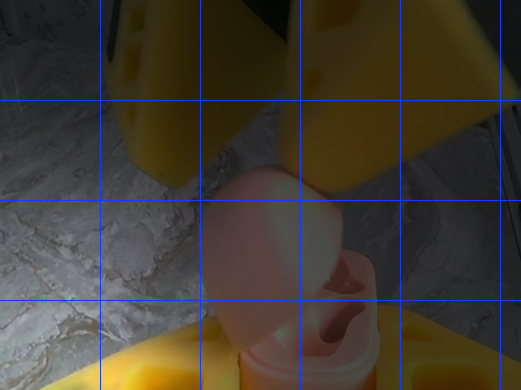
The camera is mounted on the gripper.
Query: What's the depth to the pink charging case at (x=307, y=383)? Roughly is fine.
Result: 3 in
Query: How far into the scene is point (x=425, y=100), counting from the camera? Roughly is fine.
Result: 3 in
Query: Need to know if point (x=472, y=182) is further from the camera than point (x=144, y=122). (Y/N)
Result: Y
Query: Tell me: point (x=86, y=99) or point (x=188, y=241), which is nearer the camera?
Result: point (x=188, y=241)
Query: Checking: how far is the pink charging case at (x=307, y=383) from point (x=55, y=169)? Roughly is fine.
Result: 20 in
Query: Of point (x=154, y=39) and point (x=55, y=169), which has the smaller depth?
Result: point (x=154, y=39)
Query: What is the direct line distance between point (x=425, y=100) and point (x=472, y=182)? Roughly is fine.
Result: 21 in
